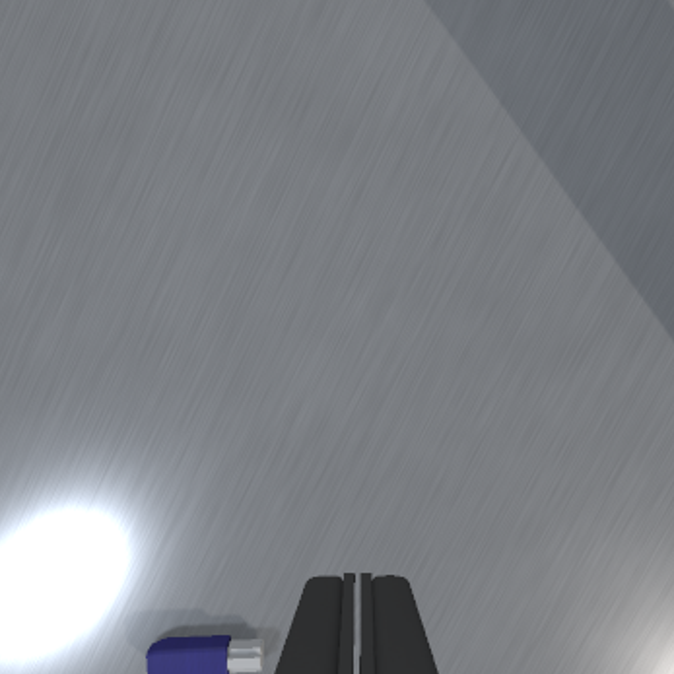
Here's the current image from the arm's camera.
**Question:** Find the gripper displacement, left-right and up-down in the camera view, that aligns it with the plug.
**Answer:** left 7.1 cm, down 11.4 cm

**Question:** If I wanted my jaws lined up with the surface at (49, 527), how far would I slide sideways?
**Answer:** left 14.0 cm

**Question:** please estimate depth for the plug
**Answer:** 25.8 cm

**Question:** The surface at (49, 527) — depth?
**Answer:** 25.9 cm

